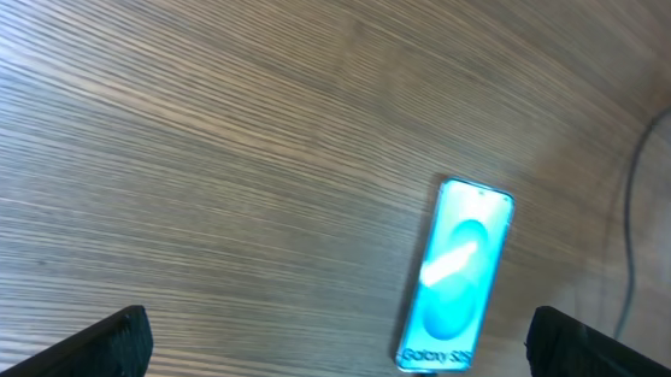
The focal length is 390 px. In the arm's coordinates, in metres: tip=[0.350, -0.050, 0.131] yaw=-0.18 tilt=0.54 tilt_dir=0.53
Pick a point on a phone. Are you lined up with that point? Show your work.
Phone: at (472, 210)
Going straight down, the gripper lands at: (238, 219)
Error right in the image: about 0.168 m
Error up in the image: about -0.003 m
Image right, in the arm's axes = (cos(yaw), sin(yaw)) = (cos(-0.18), sin(-0.18)) = (0.984, -0.179)
Image up, in the arm's axes = (-sin(yaw), cos(yaw)) = (0.179, 0.984)
Move = error right * image right + error up * image up = 0.168 * (0.984, -0.179) + (-0.003) * (0.179, 0.984) = (0.165, -0.033) m
Target = tip + move = (0.350, -0.050) + (0.165, -0.033) = (0.515, -0.083) m
Length of the move = sqrt(0.165^2 + (-0.033)^2) = 0.168 m
Lined up (within 0.02 m)? 0.168 >= 0.02, so no
